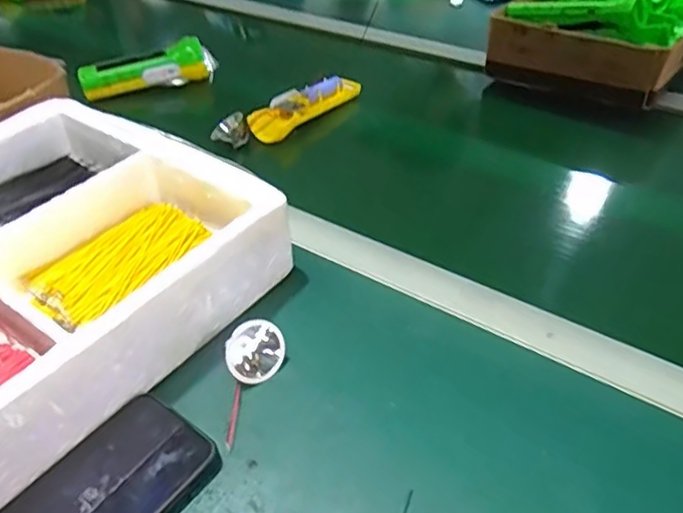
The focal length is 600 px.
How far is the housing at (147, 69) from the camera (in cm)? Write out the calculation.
Opposite edges: (78, 82), (212, 55)
Physical span ≈ 18.7 cm
Span in the image = sqrt((212 - 78)^2 + (82 - 55)^2) = 137 px
Depth = focal length * physical span / span in the image = 600 * 18.7 / 137 = 81.9 cm
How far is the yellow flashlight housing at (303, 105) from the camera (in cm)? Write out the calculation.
Opposite edges: (255, 138), (354, 80)
Physical span ≈ 14.0 cm
Span in the image = sqrt((354 - 255)^2 + (138 - 80)^2) = 115 px
Depth = focal length * physical span / span in the image = 600 * 14.0 / 115 = 73.0 cm
